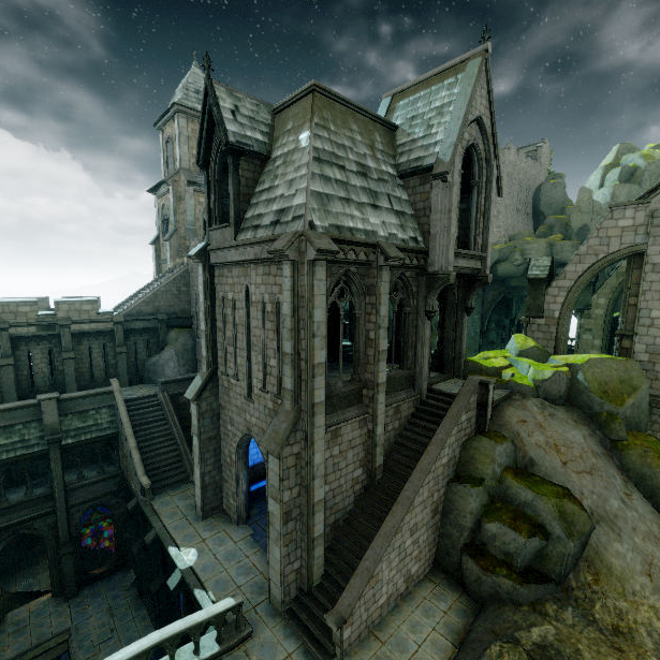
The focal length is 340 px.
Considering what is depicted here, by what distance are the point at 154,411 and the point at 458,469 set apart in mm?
18381

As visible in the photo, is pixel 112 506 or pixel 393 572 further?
pixel 112 506

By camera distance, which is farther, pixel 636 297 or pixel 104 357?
pixel 104 357

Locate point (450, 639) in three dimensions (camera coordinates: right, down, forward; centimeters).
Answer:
(380, 976, 1070)

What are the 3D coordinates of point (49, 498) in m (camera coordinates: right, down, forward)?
(-15.16, 9.13, 18.62)

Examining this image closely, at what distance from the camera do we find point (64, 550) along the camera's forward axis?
18656mm

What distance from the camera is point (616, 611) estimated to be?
1062cm

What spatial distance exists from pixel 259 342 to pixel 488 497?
10539mm

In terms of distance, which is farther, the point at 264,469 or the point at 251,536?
the point at 264,469

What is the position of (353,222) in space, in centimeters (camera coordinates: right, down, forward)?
(84, -380, 1221)

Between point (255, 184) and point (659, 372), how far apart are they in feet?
67.1

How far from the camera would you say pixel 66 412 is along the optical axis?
19.6m

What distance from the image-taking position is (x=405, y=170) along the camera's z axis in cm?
1520

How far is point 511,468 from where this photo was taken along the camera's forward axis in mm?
13365

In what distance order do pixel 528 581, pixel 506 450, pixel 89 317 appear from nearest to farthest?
pixel 528 581
pixel 506 450
pixel 89 317

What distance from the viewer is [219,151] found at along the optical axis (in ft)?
47.8

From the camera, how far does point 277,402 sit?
12.7m

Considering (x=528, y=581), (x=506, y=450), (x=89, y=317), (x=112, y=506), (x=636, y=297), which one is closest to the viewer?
(x=528, y=581)

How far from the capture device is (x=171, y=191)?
97.6 feet

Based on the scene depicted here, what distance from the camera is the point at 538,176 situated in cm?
5035

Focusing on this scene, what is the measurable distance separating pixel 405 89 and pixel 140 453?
24292mm

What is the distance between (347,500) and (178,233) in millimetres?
26524

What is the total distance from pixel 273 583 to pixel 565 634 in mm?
9102
